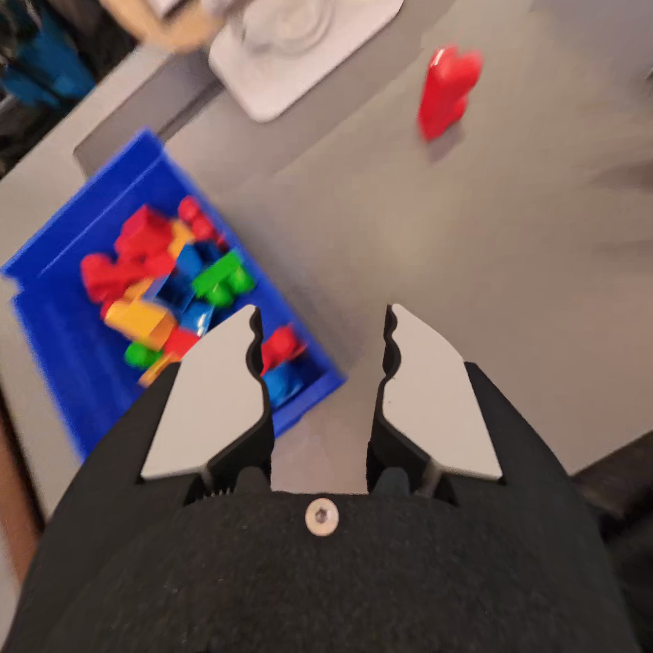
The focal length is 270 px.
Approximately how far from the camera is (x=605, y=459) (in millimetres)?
280

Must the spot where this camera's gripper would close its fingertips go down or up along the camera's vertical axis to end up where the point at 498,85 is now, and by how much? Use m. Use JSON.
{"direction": "up", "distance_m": 0.240}

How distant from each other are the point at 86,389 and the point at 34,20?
2128 mm

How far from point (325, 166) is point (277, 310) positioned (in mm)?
177

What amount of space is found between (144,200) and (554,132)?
16.69 inches

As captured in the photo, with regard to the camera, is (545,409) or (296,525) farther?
(545,409)

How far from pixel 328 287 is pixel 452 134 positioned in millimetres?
207

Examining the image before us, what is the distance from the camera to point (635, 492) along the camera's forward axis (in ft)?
0.886

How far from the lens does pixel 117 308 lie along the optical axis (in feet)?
0.914

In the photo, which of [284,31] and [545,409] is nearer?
[545,409]

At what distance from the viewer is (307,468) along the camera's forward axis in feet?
0.925

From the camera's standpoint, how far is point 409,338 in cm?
10.1

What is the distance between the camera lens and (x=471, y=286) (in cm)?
26.6

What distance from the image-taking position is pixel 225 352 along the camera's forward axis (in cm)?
9.4

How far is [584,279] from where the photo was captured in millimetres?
244

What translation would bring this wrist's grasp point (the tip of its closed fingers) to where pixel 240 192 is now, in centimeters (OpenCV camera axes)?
(-10.6, -15.8, 20.0)

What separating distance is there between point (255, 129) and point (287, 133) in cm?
4.7

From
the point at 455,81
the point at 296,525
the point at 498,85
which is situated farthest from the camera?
the point at 498,85

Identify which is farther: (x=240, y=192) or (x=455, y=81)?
(x=240, y=192)

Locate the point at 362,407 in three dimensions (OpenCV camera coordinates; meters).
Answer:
(0.036, 0.081, 0.276)

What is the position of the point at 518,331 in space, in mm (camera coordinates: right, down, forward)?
(176, 5, 252)

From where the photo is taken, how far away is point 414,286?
0.914 ft

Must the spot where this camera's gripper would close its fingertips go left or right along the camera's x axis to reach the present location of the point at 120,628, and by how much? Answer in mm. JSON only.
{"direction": "left", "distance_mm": 27}

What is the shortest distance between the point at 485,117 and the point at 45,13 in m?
2.241

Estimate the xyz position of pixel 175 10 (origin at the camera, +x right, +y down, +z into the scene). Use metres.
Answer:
(-0.120, -0.251, 0.218)

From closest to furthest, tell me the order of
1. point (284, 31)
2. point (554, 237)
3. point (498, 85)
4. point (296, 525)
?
point (296, 525) → point (554, 237) → point (498, 85) → point (284, 31)

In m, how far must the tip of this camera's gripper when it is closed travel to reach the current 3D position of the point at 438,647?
0.120
